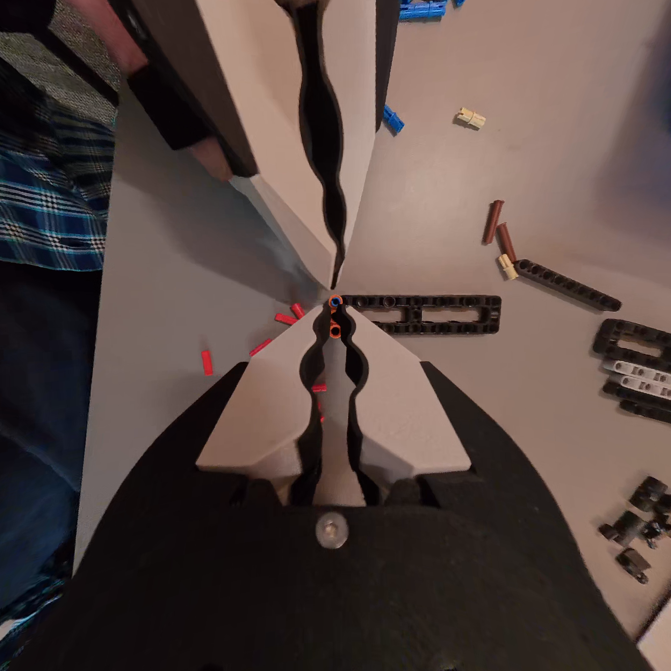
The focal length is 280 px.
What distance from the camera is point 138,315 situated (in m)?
0.169

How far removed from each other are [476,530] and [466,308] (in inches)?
5.82

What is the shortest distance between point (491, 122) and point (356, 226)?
0.314 feet

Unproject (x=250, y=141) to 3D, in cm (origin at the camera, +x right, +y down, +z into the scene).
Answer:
(-2.5, -5.6, 8.2)

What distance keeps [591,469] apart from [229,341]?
10.33 inches

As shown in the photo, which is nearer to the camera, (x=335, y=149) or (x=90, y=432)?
(x=335, y=149)

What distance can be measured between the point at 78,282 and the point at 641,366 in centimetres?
35.7

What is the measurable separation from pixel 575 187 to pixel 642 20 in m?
0.089

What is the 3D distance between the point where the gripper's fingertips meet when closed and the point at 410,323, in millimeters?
49

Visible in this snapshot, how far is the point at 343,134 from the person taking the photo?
10.2 cm

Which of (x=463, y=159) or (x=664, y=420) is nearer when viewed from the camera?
(x=463, y=159)

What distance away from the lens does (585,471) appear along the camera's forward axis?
198mm

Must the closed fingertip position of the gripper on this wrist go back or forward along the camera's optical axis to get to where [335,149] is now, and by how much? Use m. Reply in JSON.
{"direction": "back", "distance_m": 0.048}

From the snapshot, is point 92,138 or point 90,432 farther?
point 92,138

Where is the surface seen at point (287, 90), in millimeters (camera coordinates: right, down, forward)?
(-14, -72, 83)

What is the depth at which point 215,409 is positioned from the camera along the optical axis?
77 millimetres

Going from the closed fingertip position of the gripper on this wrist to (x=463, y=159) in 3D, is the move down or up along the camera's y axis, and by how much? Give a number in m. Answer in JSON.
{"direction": "up", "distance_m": 0.087}

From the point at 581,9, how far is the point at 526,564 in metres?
0.260

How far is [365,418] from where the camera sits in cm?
7.5

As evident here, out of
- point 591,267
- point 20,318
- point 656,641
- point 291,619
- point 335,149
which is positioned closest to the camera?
point 291,619

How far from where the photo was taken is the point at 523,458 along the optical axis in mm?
66

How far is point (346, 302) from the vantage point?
170 millimetres

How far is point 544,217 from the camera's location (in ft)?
0.557

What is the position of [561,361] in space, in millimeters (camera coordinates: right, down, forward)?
(148, 17, 185)

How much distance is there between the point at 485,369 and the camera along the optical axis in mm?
184

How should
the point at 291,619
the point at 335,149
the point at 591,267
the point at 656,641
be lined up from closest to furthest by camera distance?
1. the point at 291,619
2. the point at 335,149
3. the point at 591,267
4. the point at 656,641

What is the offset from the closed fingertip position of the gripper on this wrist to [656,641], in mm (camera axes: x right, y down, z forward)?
(249, 253, 67)
